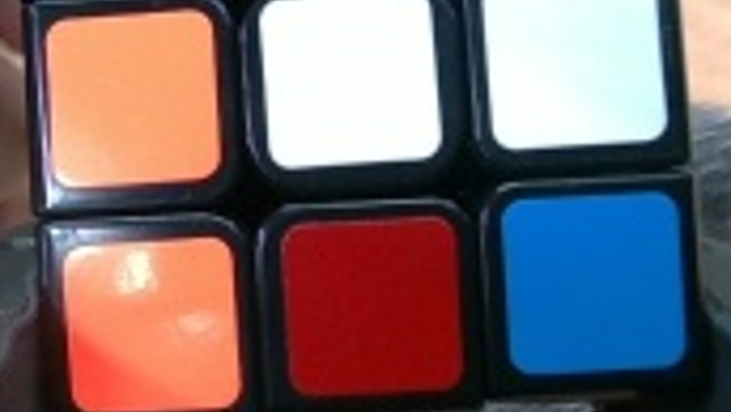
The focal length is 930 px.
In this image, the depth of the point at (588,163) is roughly 8 cm.
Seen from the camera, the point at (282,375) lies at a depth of 7 cm.
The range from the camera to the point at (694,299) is 8 cm.
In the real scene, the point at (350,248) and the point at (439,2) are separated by 2 cm, point to point.
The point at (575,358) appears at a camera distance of 8 cm.
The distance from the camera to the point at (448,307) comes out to 8 cm.
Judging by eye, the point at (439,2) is 8 cm from the camera.
